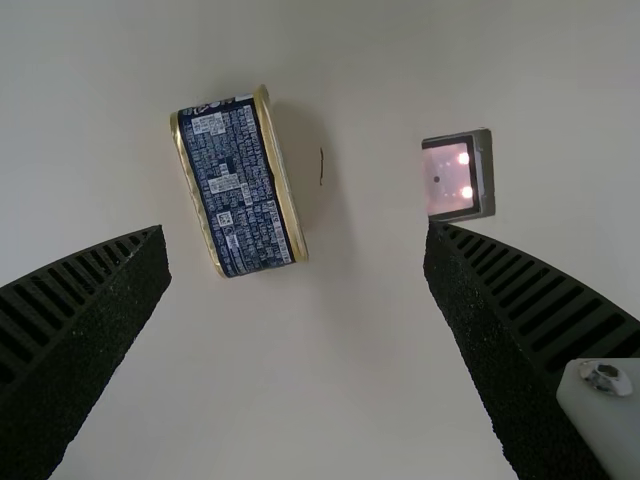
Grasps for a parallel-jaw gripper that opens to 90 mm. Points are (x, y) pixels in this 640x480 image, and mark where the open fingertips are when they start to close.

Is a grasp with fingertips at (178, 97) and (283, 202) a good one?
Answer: No

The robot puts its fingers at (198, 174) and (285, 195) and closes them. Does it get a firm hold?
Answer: No

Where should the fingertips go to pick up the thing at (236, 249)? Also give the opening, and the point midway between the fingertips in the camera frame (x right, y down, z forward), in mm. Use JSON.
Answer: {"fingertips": [[179, 201], [302, 170]], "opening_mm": 73, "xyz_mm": [-46, -31, 228]}

